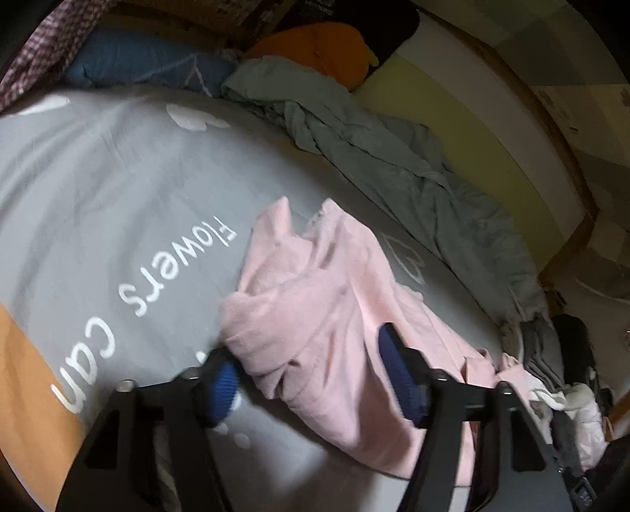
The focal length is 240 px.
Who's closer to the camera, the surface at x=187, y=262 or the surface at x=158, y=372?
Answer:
surface at x=158, y=372
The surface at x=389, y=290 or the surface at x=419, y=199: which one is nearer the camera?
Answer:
surface at x=389, y=290
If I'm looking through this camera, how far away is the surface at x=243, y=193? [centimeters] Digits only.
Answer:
21.7
